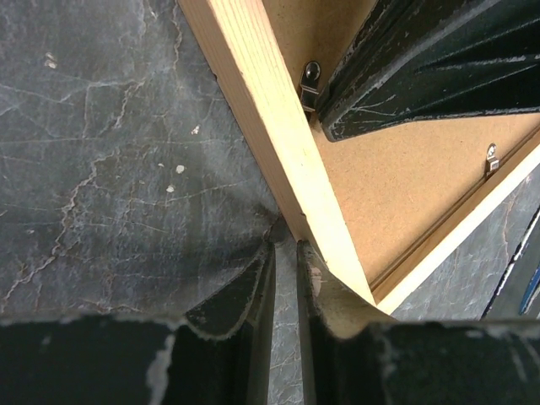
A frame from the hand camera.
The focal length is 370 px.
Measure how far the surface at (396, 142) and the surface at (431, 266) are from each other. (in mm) 73 mm
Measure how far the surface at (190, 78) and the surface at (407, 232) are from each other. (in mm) 132 mm
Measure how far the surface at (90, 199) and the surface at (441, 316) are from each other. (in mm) 246 mm
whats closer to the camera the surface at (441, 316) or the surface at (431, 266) the surface at (431, 266)
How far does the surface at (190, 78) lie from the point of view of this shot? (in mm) 114 mm
